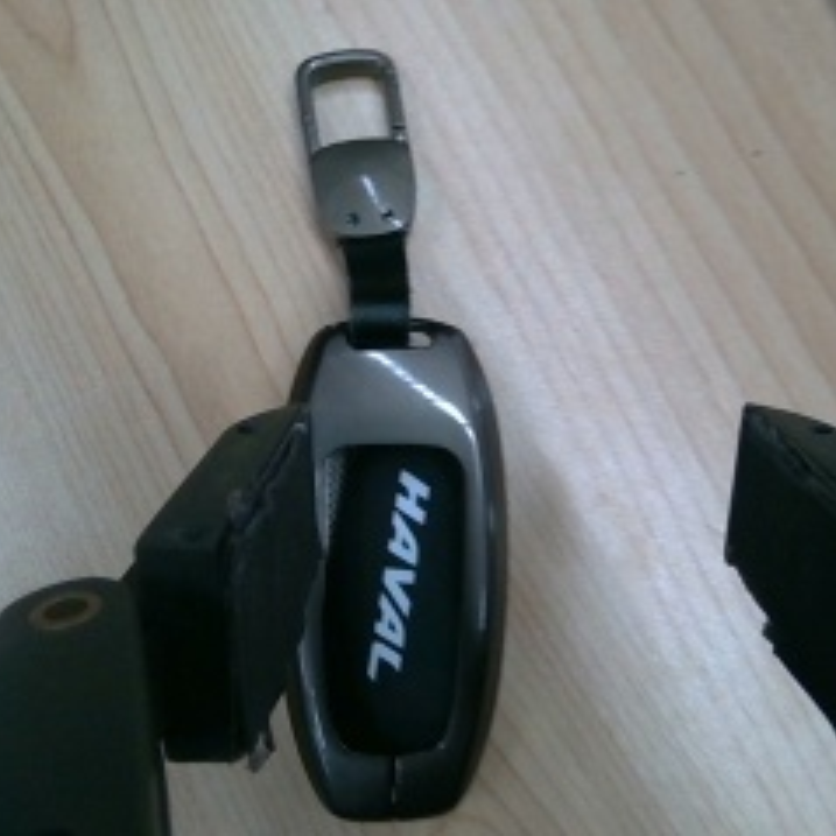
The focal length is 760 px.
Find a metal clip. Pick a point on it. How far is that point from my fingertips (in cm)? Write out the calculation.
Where the fingertips would meet: at (520, 459), depth: about 11.2 cm
Metal clip: at (362, 166), depth: about 15.1 cm
Forward = object depth - fingertip depth = 15.1 - 11.2 = 3.9 cm
Right of the fingertips: about -2.8 cm
Down from the fingertips: about -5.6 cm
Straight-line distance = sqrt(forward^2 + right^2 + down^2) = sqrt(3.9^2 + (-2.8)^2 + (-5.6)^2) = 7.4 cm
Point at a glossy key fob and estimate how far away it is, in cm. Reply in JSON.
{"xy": [393, 690], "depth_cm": 13.2}
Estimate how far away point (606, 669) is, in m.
0.151
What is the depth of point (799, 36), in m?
0.172
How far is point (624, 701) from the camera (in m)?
0.150
